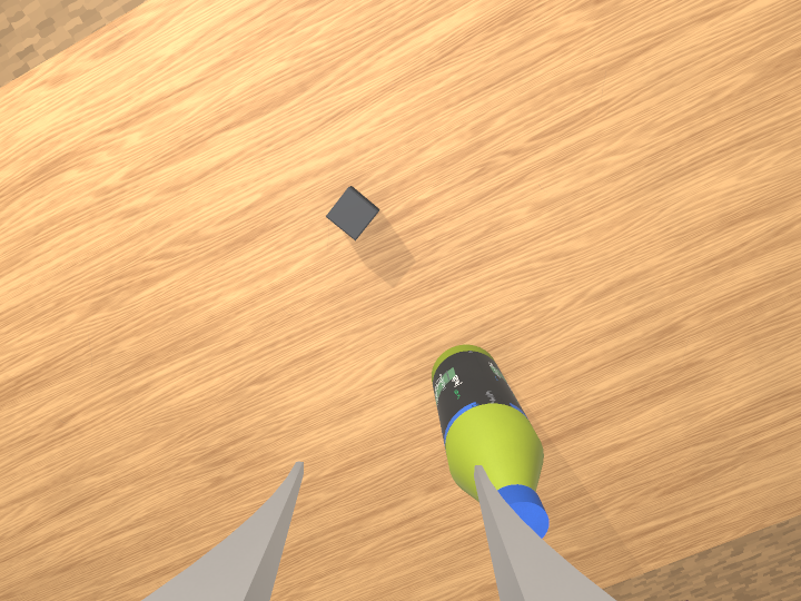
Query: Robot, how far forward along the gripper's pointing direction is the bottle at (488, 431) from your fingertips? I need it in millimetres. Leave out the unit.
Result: 95
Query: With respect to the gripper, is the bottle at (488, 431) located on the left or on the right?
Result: right
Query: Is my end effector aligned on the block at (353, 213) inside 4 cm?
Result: No.
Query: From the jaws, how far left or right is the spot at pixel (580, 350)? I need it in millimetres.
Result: 172 right
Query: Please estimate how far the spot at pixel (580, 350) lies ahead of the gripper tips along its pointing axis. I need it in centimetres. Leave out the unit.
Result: 22.7
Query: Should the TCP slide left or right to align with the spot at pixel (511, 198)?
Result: right
